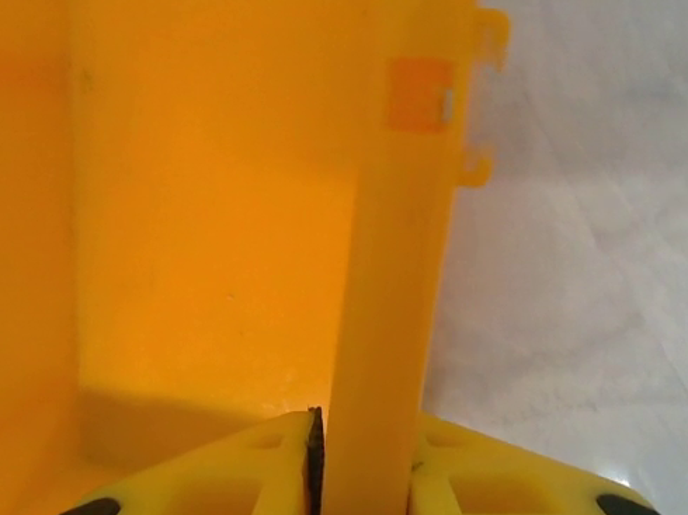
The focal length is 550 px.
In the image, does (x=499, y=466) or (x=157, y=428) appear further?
(x=157, y=428)

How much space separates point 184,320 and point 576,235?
105 mm

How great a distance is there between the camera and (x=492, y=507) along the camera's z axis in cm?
7.2

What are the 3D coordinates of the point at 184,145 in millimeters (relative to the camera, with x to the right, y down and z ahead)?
(-42, -29, 143)

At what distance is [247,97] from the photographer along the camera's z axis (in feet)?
0.447

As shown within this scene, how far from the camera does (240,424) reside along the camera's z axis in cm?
16.0

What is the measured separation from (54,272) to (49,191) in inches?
0.89

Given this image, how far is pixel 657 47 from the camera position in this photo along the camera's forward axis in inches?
4.64

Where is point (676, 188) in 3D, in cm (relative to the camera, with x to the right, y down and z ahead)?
(7.6, -1.6, 12.4)

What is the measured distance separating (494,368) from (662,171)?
0.062 metres

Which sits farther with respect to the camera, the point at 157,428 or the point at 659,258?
the point at 157,428

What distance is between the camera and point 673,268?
12.9 cm

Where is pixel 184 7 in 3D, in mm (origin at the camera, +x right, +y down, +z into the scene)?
(-39, -62, 133)

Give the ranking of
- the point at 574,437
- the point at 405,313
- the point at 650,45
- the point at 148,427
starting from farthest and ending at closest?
1. the point at 148,427
2. the point at 574,437
3. the point at 650,45
4. the point at 405,313

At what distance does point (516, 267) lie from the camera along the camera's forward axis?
0.448ft

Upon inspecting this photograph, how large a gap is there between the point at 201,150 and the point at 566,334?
0.341 feet

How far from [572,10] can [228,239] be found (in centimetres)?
10.0

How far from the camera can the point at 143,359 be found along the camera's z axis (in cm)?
15.9

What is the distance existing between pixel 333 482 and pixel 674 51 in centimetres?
11.5

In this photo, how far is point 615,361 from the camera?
13.8cm

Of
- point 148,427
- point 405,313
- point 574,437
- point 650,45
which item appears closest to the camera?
point 405,313

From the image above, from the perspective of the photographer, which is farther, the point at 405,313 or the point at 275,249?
the point at 275,249

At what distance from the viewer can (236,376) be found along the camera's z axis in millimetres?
156
